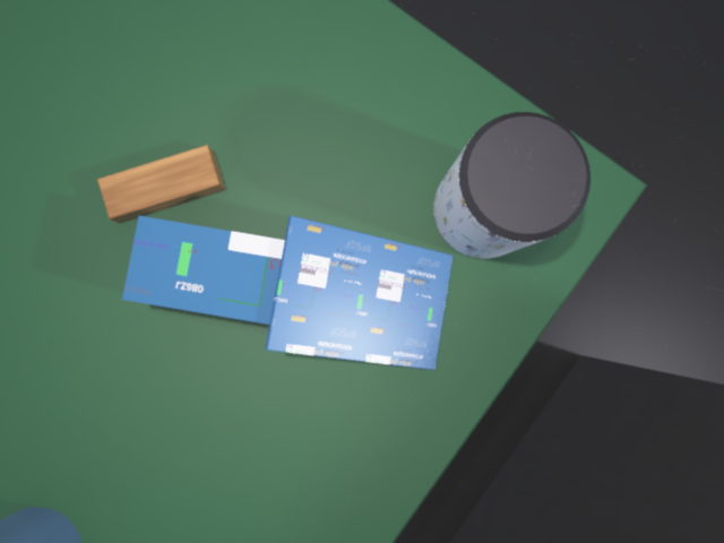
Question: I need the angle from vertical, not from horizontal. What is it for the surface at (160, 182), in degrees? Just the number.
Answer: 90

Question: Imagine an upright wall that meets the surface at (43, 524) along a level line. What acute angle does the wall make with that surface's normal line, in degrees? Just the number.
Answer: 90

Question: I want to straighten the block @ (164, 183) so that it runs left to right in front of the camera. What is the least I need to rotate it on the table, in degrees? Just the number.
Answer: 18

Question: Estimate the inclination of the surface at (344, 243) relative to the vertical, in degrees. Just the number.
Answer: 62

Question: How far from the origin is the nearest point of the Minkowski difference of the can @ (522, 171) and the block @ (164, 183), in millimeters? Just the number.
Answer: 155

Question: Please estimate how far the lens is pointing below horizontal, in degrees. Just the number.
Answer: 86

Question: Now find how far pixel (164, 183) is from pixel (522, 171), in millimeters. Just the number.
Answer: 246

